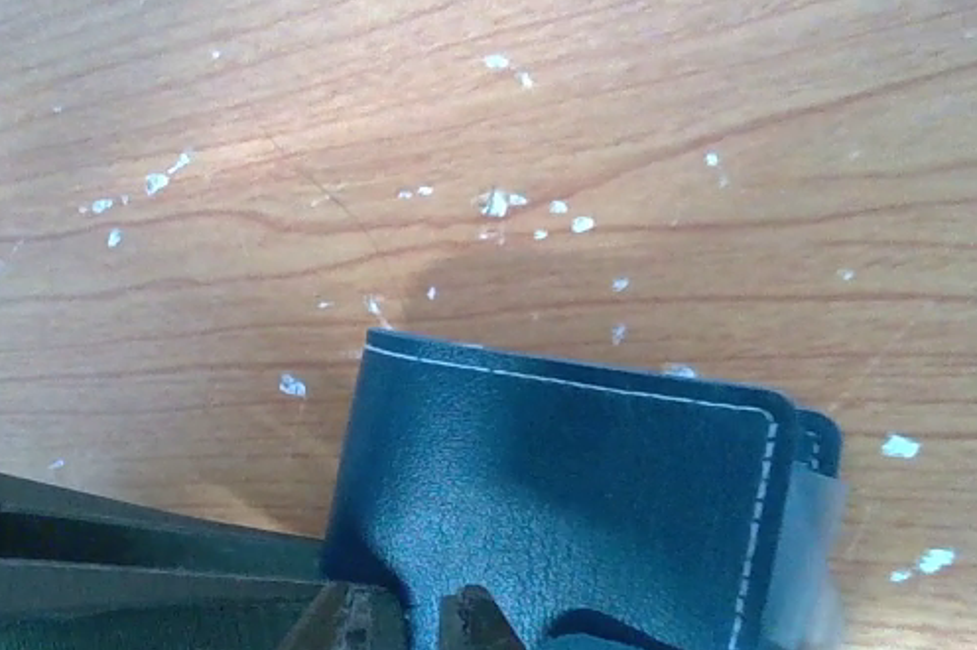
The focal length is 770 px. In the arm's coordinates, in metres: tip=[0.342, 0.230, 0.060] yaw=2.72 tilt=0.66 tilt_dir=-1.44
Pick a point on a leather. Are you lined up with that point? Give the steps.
Leather: at (607, 497)
Spot straight below the gripper: (488, 567)
Gap right in the image: about 0.020 m
Gap up in the image: about 0.012 m
Image right, in the arm's axes = (cos(yaw), sin(yaw)) = (cos(2.72), sin(2.72)) = (-0.912, 0.409)
Image up, in the arm's axes = (-sin(yaw), cos(yaw)) = (-0.409, -0.912)
Move = gap right * image right + gap up * image up = 0.020 * (-0.912, 0.409) + 0.012 * (-0.409, -0.912) = (-0.023, -0.003) m
Target = tip + move = (0.342, 0.230) + (-0.023, -0.003) = (0.319, 0.227) m
Distance to move = sqrt((-0.023)^2 + (-0.003)^2) = 0.023 m
Lined up (within 0.02 m)? 0.023 >= 0.02, so no
